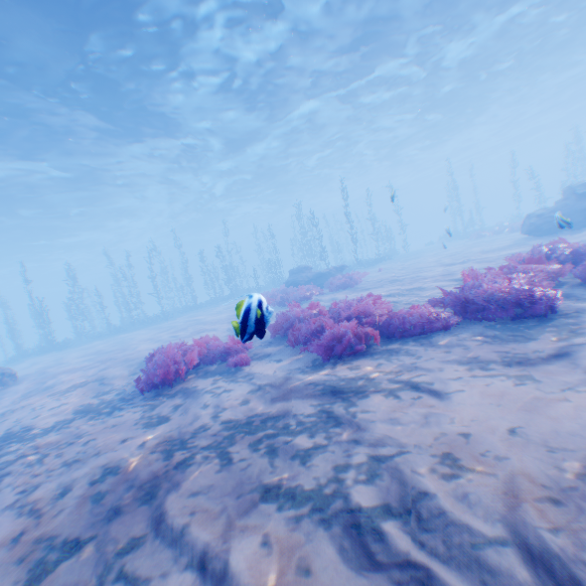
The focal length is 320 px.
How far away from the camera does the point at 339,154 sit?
3665 cm

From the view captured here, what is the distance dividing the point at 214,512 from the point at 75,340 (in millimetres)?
35594

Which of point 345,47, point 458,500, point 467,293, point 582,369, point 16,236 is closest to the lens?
point 458,500

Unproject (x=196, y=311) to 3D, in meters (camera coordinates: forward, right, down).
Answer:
(29.41, -9.04, 1.77)

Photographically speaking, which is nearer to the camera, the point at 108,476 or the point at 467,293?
the point at 108,476

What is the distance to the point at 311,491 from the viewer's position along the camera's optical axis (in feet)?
8.11

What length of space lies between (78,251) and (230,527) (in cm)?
5971

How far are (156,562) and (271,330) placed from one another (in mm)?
6159

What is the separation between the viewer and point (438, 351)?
464cm

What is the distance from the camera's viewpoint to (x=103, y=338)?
2553 cm

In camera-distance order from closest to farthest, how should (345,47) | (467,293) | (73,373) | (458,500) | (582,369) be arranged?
(458,500) < (582,369) < (467,293) < (73,373) < (345,47)

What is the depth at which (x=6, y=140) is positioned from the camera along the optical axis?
1802 centimetres

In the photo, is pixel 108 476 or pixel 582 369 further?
pixel 108 476

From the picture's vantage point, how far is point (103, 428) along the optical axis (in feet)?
16.3

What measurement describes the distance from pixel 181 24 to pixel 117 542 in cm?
1762

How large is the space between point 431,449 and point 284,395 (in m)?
2.24

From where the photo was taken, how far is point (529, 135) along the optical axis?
5345cm

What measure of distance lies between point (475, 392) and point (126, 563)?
339 cm

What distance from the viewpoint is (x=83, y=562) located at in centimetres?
239

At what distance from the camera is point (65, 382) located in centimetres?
982

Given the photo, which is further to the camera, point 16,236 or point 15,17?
point 16,236

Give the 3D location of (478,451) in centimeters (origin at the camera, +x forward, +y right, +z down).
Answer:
(242, 141, 121)

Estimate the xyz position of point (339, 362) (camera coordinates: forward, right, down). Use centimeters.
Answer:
(526, 76, 116)
